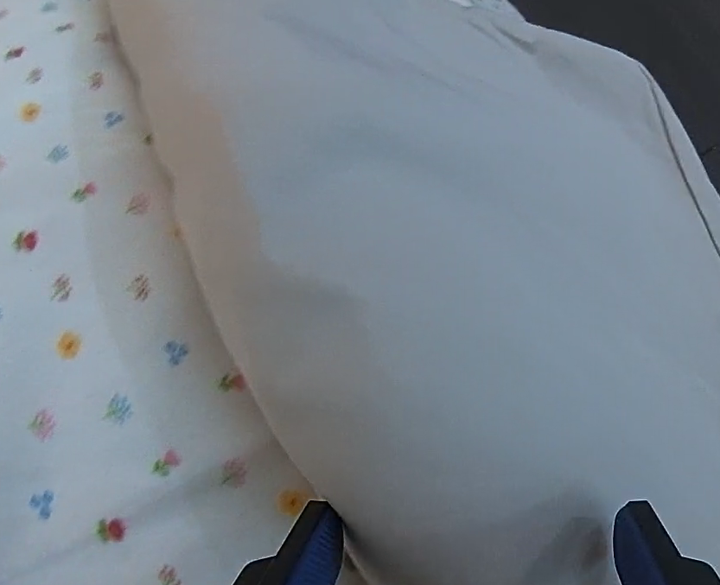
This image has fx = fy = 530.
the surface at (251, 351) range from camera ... 12.7 centimeters.
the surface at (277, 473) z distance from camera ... 14.4 centimeters.
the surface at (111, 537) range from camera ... 11.6 centimeters.
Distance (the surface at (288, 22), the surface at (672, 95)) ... 112.3 centimeters.
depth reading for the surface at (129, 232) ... 15.4 centimeters.
